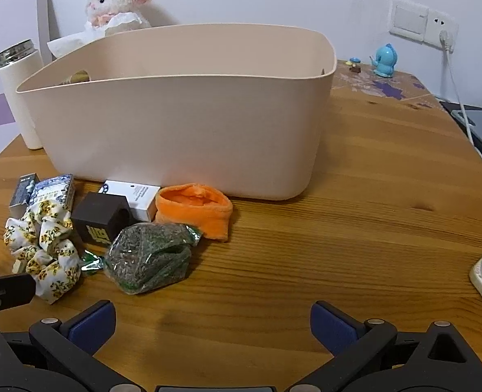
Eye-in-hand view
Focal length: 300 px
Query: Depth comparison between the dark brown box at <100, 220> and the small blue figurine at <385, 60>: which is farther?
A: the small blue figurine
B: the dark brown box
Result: A: the small blue figurine
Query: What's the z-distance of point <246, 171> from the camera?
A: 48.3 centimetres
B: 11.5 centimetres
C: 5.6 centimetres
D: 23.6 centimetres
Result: D: 23.6 centimetres
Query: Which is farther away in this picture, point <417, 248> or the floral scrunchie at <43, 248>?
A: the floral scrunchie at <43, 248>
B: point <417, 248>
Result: B: point <417, 248>
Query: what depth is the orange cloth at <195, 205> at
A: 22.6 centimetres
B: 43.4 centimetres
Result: A: 22.6 centimetres
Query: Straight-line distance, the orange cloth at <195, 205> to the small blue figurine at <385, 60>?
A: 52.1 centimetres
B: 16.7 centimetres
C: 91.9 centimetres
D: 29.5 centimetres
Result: A: 52.1 centimetres
